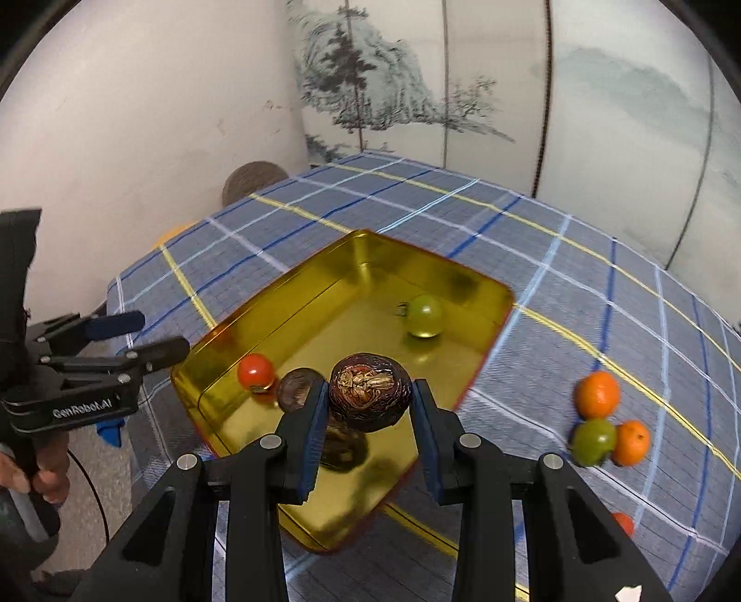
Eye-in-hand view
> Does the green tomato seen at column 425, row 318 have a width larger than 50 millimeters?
no
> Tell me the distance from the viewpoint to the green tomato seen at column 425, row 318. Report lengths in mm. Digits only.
229
